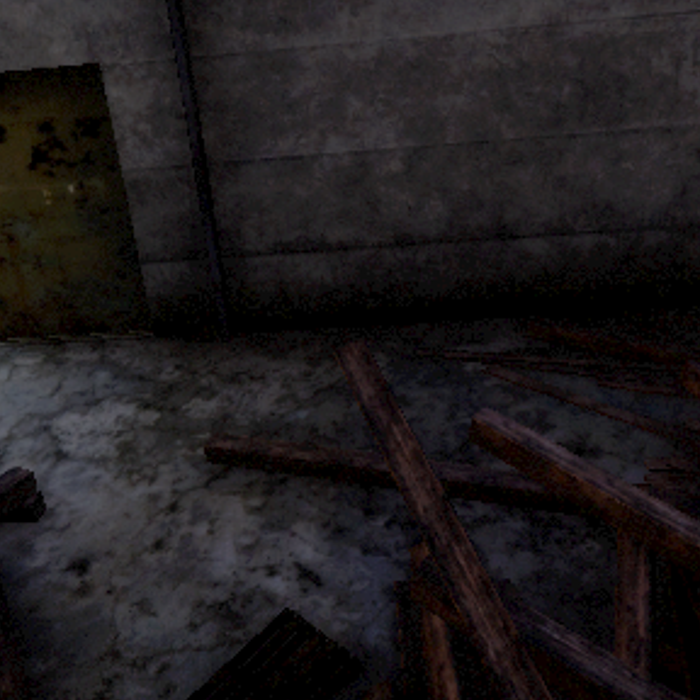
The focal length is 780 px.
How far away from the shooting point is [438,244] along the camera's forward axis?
33.6ft

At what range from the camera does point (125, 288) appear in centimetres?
1086

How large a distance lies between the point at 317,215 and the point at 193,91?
7.33 ft

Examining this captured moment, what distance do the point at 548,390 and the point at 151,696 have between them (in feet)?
17.2

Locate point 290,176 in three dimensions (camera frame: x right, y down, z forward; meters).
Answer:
(-0.77, -2.26, 9.76)

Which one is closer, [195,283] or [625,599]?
[625,599]

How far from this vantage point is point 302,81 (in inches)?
359

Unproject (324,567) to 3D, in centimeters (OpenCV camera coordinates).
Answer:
(-24, 187, 722)

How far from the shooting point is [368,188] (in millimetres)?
9834

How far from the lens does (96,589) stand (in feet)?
23.5

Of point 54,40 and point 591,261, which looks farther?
point 591,261

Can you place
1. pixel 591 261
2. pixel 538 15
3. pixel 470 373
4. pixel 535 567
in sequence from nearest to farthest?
pixel 535 567 → pixel 538 15 → pixel 470 373 → pixel 591 261

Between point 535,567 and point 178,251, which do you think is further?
point 178,251

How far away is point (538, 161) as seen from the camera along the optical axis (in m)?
9.63

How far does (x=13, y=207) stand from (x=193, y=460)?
14.9 ft

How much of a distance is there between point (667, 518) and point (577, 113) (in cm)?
545

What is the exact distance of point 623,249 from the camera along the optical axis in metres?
10.2

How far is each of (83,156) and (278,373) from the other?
383 centimetres

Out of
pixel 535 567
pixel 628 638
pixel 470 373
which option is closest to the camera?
pixel 628 638

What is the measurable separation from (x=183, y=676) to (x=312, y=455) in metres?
2.49

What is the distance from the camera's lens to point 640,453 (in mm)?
8240

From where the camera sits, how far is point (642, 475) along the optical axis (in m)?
7.97

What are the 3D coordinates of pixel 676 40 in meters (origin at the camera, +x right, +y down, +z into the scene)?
(3.81, -3.64, 8.86)
